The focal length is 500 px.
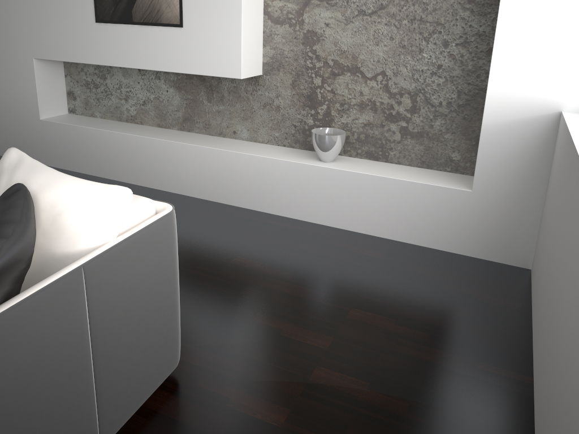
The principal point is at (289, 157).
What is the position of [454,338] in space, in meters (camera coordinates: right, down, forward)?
(0.69, 0.76, 2.09)

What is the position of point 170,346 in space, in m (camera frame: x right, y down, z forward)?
(-0.41, 0.66, 1.72)

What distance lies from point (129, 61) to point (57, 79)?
1005mm

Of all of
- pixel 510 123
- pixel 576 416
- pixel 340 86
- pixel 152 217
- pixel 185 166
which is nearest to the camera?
pixel 576 416

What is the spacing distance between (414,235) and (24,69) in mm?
3218

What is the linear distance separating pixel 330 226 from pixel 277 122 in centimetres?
81

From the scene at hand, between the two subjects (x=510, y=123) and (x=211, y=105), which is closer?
(x=510, y=123)

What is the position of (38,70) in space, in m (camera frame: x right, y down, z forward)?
(-1.98, -0.69, 3.92)

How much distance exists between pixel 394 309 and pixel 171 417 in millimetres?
1097

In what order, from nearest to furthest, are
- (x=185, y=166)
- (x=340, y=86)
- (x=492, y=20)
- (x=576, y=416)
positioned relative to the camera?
1. (x=576, y=416)
2. (x=492, y=20)
3. (x=340, y=86)
4. (x=185, y=166)

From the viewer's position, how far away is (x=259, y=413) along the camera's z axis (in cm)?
167

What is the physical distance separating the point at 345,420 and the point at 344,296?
0.75 meters

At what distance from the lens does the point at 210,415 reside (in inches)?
65.4

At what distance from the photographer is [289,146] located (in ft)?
11.3

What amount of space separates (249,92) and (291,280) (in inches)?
57.9

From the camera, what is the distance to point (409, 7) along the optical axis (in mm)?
2885

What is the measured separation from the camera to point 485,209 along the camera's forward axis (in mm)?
2714

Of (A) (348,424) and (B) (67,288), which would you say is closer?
(B) (67,288)

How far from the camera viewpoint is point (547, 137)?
2498 mm

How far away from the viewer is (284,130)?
3423mm

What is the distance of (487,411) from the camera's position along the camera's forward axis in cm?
172

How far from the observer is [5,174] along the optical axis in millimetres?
1538

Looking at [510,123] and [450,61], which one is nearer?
[510,123]
